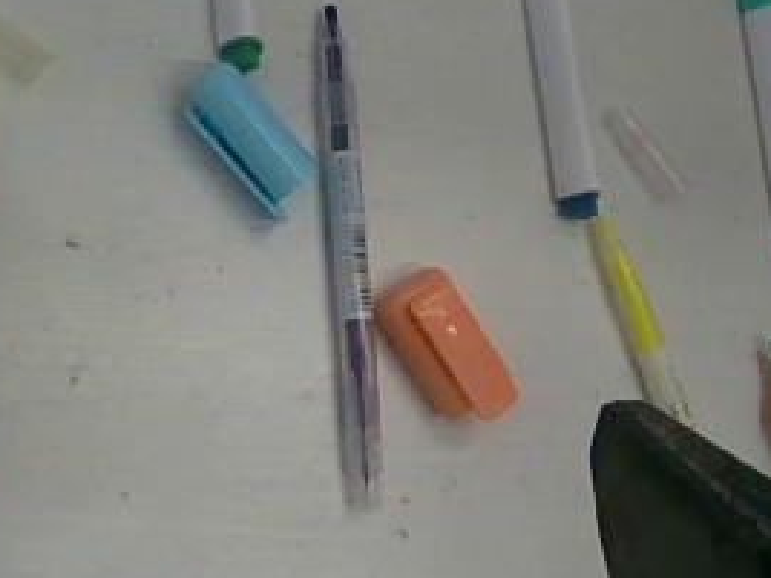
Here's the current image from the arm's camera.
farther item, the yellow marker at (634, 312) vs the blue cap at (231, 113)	The yellow marker.
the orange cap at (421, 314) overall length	4.5 cm.
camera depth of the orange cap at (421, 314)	31.5 cm.
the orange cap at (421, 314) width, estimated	2.3 cm.
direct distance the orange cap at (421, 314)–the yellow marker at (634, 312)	7.8 cm.
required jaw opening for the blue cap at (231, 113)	2.0 cm.
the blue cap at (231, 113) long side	3.9 cm.
